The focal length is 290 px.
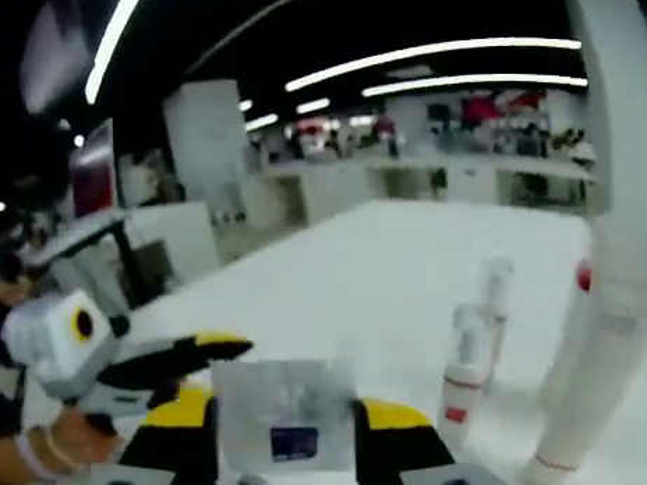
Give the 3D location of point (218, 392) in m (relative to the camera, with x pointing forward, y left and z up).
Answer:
(0.110, 0.044, -0.064)

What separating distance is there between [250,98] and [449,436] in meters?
5.625

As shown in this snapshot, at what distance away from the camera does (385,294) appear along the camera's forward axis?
1.463 ft

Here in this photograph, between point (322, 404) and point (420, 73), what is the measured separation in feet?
17.411

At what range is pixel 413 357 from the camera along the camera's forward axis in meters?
0.304

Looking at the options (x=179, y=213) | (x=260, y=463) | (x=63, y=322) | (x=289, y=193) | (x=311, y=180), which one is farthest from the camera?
(x=289, y=193)

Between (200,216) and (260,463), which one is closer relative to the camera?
(260,463)

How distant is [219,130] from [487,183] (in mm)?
3576

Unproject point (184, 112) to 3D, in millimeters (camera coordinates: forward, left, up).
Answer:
(3633, 1914, 1931)

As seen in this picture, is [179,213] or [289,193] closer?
[179,213]

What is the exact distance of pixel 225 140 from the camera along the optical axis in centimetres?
401.6

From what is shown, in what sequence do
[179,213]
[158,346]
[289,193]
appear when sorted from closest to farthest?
[158,346], [179,213], [289,193]

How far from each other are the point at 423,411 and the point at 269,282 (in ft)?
1.281

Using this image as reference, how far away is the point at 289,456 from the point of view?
0.106m

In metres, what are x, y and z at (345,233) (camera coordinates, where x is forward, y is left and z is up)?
(0.778, -0.057, 0.024)

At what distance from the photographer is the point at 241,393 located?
0.111 meters

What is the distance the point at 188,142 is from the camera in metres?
3.735

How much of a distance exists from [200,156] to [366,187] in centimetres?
249.5

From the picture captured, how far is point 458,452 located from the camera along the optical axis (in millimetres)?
178

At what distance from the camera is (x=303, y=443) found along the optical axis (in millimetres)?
108

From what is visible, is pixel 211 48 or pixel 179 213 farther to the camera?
pixel 211 48

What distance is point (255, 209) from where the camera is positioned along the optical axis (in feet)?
12.135

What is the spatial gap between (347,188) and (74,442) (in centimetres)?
282.9
